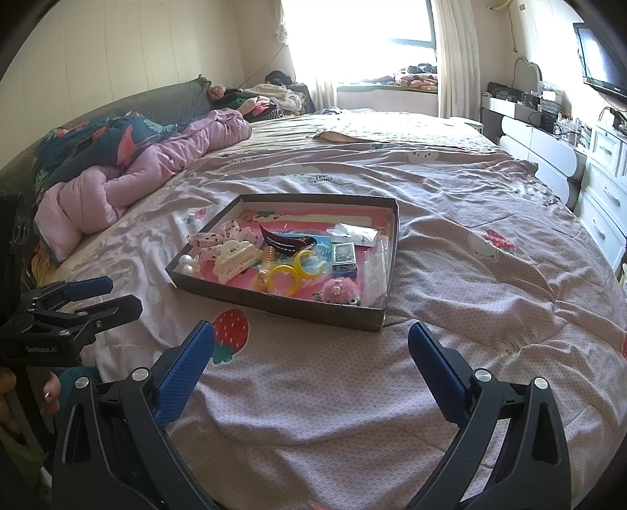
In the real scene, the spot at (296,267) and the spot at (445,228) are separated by 22.9 cm, point to point.
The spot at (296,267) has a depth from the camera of 28.8 cm.
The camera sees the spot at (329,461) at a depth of 13.6 cm.
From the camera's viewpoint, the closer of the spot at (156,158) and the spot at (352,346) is the spot at (352,346).
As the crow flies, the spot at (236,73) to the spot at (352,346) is 334.6 cm.
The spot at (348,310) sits 22.4 cm from the camera.
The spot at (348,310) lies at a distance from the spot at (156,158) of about 96.2 cm.
